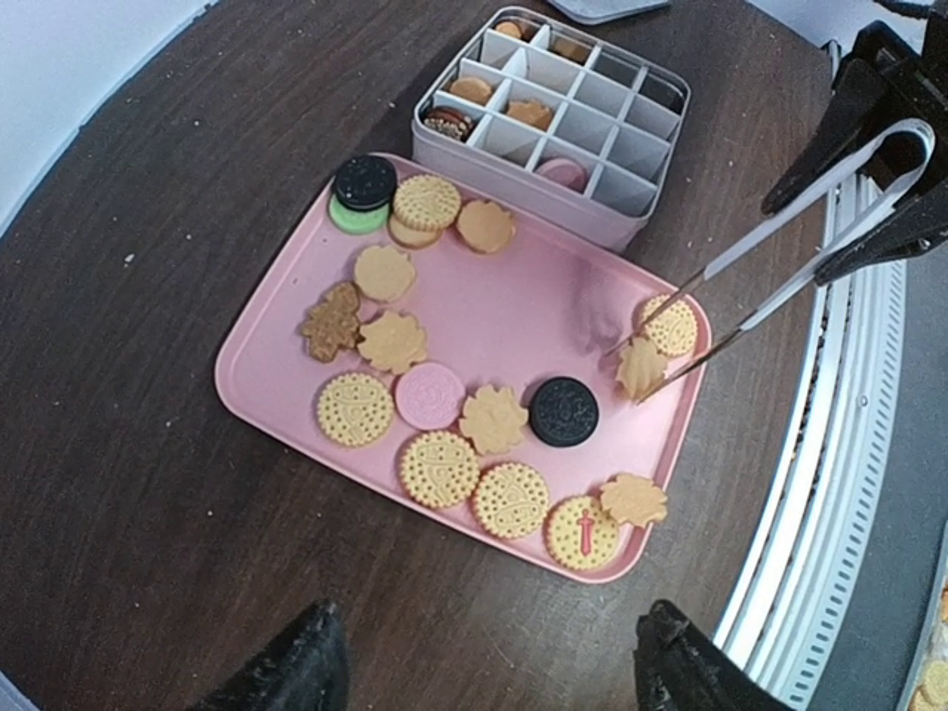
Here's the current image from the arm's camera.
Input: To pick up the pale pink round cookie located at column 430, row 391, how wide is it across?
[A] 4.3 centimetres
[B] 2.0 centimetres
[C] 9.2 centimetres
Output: [A]
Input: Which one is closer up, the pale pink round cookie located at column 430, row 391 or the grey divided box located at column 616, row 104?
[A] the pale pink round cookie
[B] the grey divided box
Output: [A]
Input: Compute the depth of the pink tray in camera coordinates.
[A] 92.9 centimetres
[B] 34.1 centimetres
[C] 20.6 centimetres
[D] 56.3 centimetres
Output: [B]
